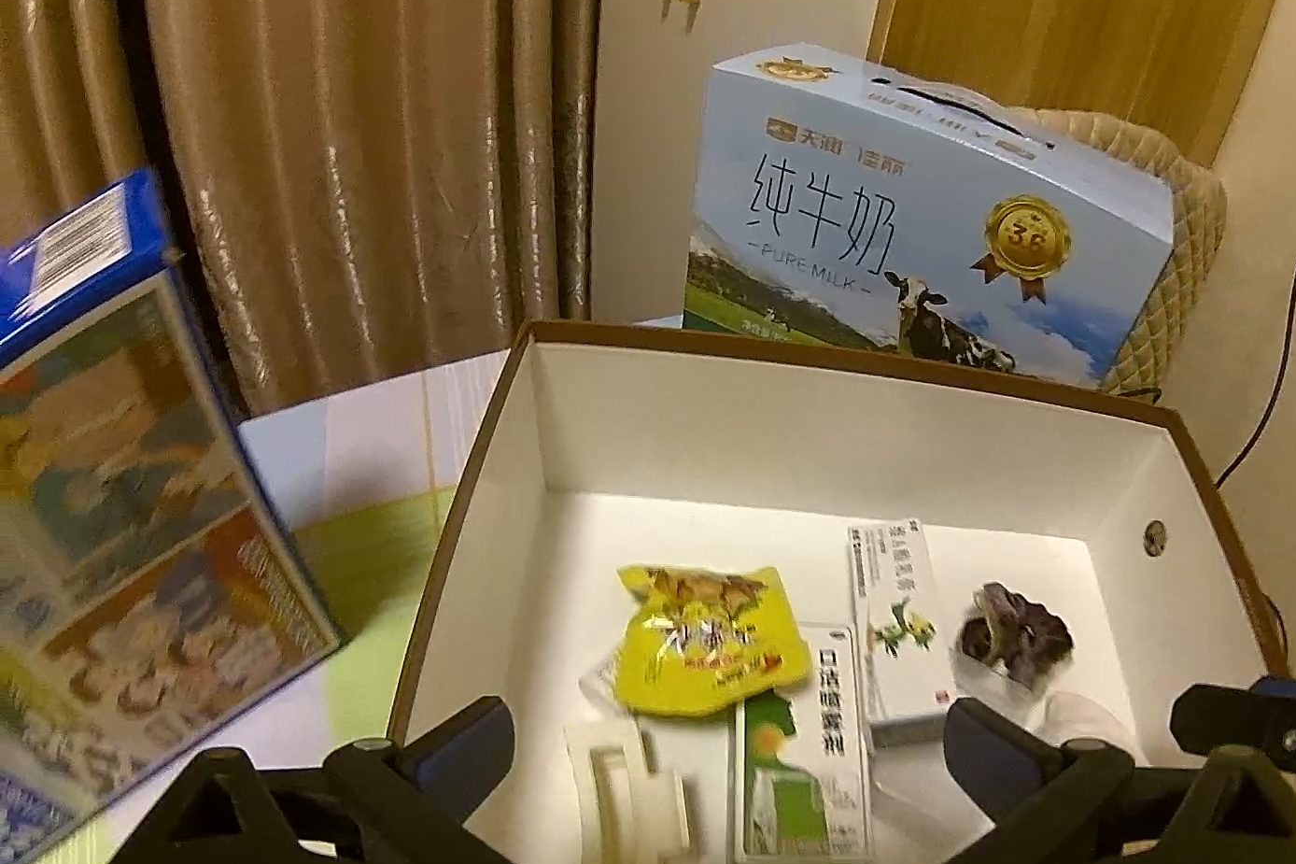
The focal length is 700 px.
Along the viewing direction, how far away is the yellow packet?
299 millimetres
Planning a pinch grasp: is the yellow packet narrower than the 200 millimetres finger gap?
yes
